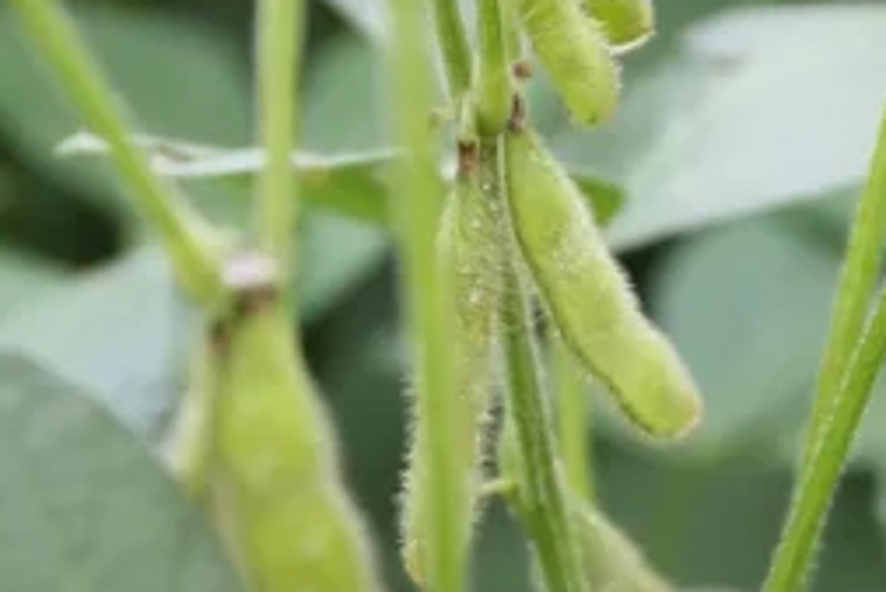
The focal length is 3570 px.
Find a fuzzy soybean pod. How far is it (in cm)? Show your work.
Position in the image: (474, 341)
Endpoints: (418, 583), (488, 166)
Apparent size = √((488 − 418)² + (583 − 166)²) = 423 px
Physical size ≈ 4.3 cm
Distance = focal length × physical size ÷ apparent size = 3570 × 4.3 ÷ 423 = 36.3 cm
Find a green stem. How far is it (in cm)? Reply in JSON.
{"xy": [421, 267], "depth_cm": 29.8}
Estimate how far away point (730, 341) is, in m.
0.605
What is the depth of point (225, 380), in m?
0.311
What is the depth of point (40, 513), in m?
0.309
